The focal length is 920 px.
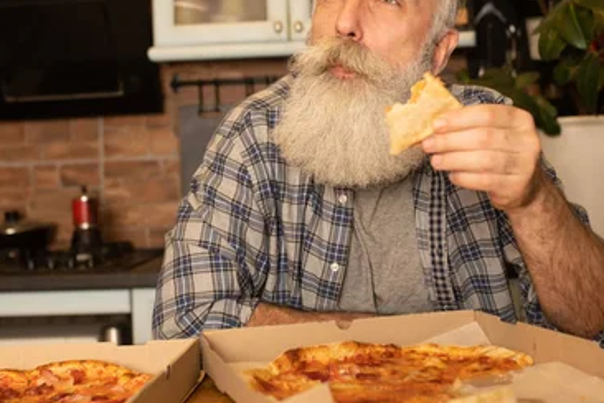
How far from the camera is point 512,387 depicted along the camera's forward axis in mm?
907

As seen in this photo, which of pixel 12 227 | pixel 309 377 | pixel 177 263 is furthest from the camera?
pixel 12 227

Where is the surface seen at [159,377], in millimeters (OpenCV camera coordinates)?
(-139, 171, 902)

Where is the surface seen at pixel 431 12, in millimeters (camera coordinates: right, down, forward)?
(273, -399, 1938)

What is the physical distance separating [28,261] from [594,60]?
1.88m

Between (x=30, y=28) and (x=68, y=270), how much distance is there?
0.90m

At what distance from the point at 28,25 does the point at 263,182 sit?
5.59 feet

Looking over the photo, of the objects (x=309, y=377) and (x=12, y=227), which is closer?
(x=309, y=377)

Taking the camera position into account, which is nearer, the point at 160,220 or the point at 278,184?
the point at 278,184

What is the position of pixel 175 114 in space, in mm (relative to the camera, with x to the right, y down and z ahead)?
(-469, -322, 3418)

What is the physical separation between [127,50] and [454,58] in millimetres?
1152

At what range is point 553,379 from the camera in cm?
94

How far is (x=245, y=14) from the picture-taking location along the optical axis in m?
3.12

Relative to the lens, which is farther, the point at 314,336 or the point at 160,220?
the point at 160,220

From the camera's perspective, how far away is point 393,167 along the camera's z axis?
182 cm

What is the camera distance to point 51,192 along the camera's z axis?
347cm

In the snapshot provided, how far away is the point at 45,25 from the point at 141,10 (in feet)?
1.14

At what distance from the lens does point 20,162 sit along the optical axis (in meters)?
3.47

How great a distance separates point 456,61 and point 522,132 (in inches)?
84.6

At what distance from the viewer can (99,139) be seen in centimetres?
345

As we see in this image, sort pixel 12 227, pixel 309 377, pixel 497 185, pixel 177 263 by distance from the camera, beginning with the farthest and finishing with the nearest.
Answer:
pixel 12 227
pixel 177 263
pixel 497 185
pixel 309 377

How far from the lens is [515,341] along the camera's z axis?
1.10m

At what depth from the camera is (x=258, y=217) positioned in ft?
5.87
